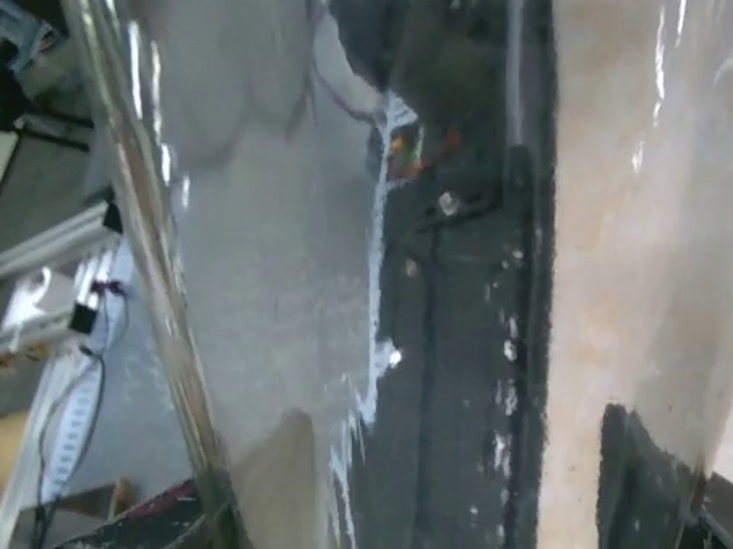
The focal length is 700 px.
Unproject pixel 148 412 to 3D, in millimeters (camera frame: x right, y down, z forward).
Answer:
(-184, 120, 634)

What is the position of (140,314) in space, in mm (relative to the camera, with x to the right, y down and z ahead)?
(-214, 41, 719)

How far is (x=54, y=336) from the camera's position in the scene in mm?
787

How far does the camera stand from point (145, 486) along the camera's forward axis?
0.589 meters

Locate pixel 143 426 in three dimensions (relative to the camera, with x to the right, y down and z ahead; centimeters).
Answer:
(-18.7, 13.2, 62.9)

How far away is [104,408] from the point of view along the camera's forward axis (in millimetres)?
691

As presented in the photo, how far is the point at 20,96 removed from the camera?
2913mm

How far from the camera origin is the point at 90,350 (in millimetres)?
759

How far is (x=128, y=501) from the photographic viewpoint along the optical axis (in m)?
0.595

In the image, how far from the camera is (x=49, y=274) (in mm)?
874

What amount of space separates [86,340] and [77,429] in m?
0.099

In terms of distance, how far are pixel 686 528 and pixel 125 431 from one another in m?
0.629

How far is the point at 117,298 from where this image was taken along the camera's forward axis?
761 mm

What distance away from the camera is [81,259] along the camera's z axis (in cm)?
85.7
